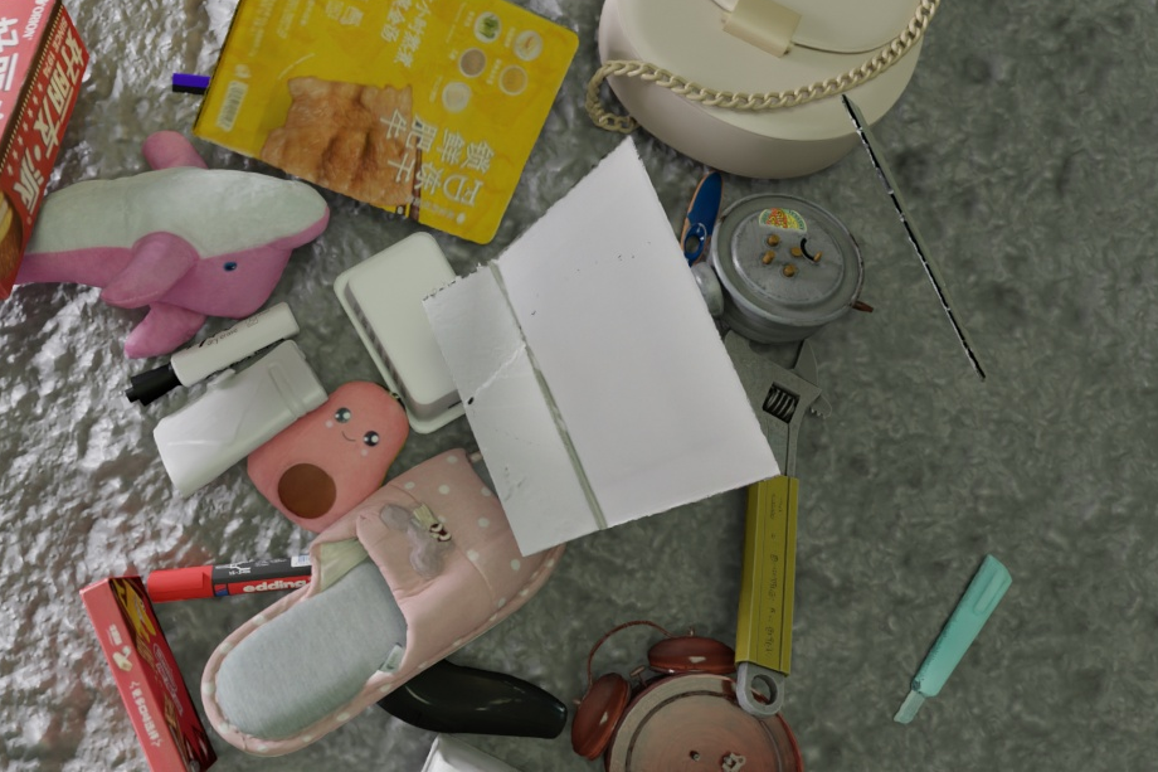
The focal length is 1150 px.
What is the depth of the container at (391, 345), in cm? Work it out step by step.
Edge pixels: (372, 255), (462, 415)
True size across the view ≈ 12.5 cm
Size in the image = √((462 - 372)² + (415 - 255)²) = 184 px
Distance from the camera = focal length × true size / size in the image = 1150 × 12.5 / 184 = 78.1 cm
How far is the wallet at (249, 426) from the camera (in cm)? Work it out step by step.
Edge pixels: (163, 465), (308, 363)
True size across the view ≈ 11.7 cm
Size in the image = √((308 - 163)² + (465 - 363)²) = 177 px
Distance from the camera = focal length × true size / size in the image = 1150 × 11.7 / 177 = 76.0 cm
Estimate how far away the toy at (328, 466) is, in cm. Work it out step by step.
Edge pixels: (269, 502), (401, 404)
True size across the view ≈ 11.0 cm
Size in the image = √((401 - 269)² + (502 - 404)²) = 164 px
Distance from the camera = focal length × true size / size in the image = 1150 × 11.0 / 164 = 77.1 cm
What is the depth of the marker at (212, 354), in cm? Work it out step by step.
Edge pixels: (126, 397), (293, 314)
True size across the view ≈ 12.9 cm
Size in the image = √((293 - 126)² + (397 - 314)²) = 186 px
Distance from the camera = focal length × true size / size in the image = 1150 × 12.9 / 186 = 79.8 cm
